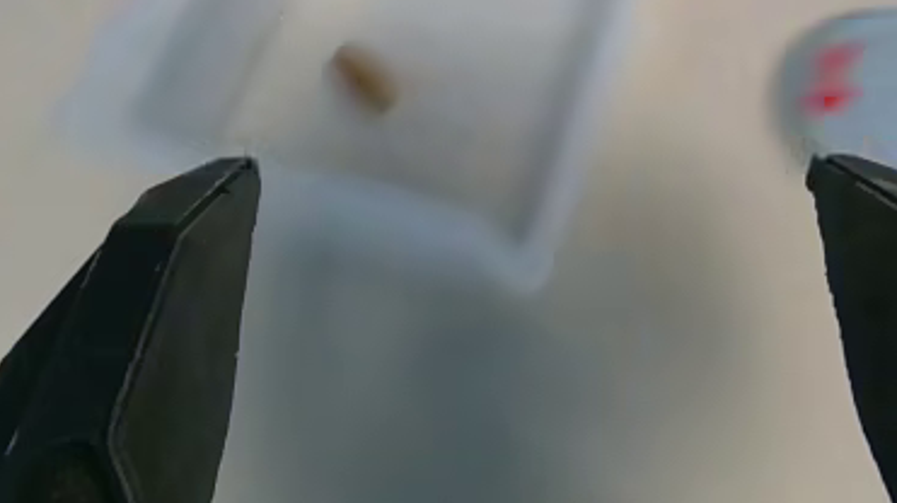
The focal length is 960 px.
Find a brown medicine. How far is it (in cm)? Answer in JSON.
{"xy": [366, 76], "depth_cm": 19.5}
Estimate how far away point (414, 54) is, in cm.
20.1
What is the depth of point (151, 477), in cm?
8.7
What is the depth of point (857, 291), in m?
0.104
